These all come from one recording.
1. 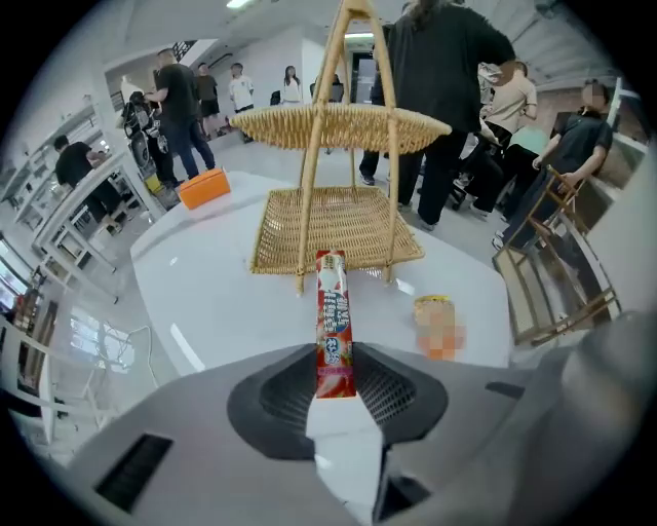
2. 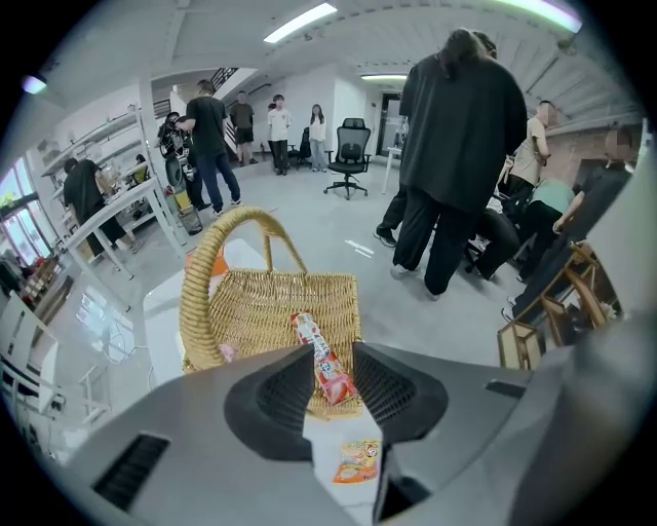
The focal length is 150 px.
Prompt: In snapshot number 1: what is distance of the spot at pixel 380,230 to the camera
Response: 0.284m.

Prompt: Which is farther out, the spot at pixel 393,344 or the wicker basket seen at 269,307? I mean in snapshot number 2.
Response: The spot at pixel 393,344.

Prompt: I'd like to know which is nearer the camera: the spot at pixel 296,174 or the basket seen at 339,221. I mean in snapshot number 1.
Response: The basket seen at 339,221.

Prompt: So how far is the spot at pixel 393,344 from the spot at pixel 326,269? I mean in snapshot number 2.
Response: 0.671m.

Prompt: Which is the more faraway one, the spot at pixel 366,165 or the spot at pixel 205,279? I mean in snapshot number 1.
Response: The spot at pixel 366,165.

